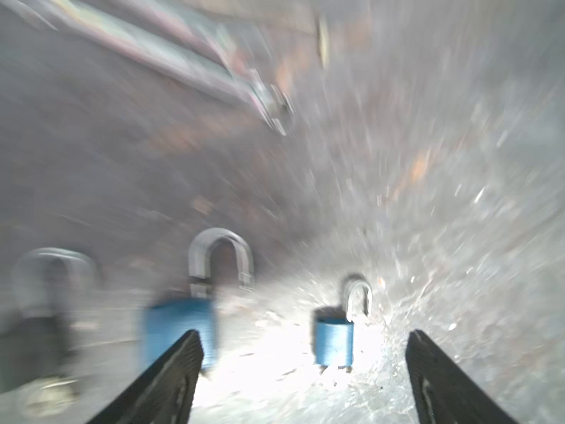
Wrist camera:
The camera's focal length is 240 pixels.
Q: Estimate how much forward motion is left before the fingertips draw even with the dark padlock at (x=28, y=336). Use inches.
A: 1
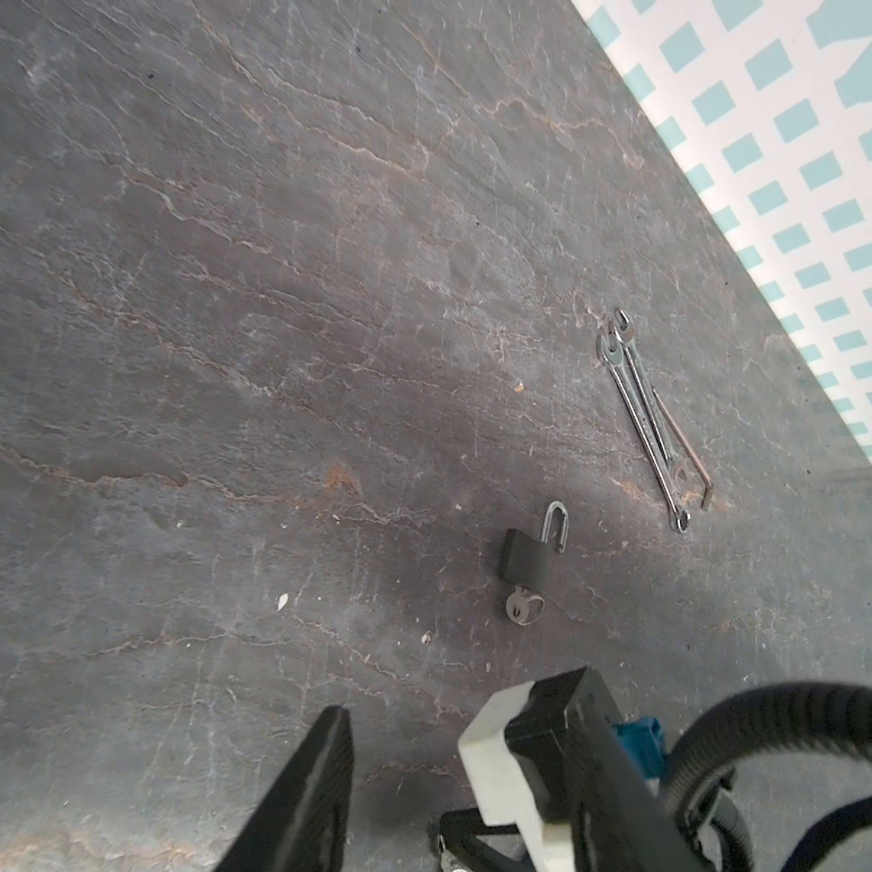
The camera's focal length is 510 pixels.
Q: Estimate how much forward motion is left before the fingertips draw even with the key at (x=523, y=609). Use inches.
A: 7
